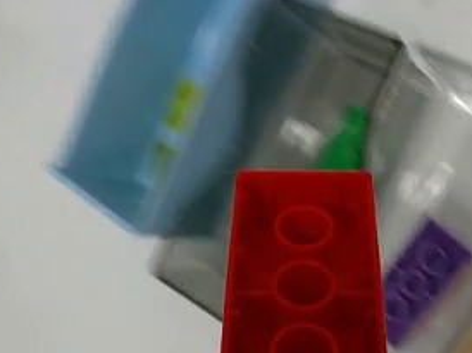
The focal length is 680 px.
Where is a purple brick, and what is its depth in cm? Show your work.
Pixel: (433, 259)
Endpoints: (392, 267), (436, 300)
Size in the image = sqrt((436 - 392)^2 + (300 - 267)^2) = 55 px
True size ≈ 2.8 cm
Depth = focal length * true size / size in the image = 680 * 2.8 / 55 = 34.6 cm
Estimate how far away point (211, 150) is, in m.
0.369
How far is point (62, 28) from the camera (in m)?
0.489
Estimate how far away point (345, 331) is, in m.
0.132
